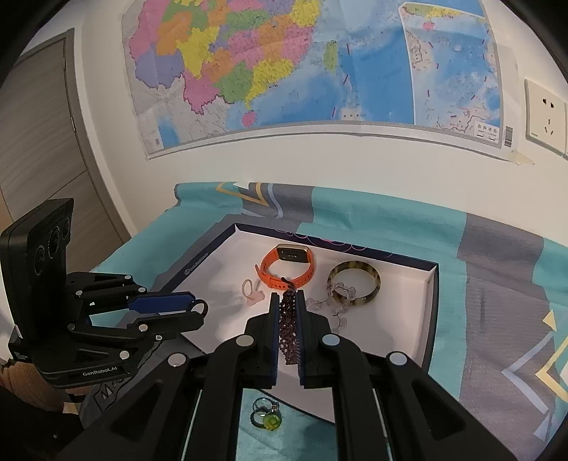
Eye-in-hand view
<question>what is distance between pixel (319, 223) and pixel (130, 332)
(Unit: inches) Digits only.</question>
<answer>12.7</answer>
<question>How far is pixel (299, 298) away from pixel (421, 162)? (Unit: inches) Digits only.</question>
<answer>10.5</answer>
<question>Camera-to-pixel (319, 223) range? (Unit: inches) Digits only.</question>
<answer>14.6</answer>
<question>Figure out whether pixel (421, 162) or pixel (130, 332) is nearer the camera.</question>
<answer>pixel (130, 332)</answer>
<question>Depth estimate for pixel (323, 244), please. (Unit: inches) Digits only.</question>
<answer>10.7</answer>
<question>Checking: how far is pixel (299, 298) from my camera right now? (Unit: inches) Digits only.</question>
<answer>4.4</answer>
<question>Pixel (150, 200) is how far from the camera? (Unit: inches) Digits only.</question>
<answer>31.7</answer>
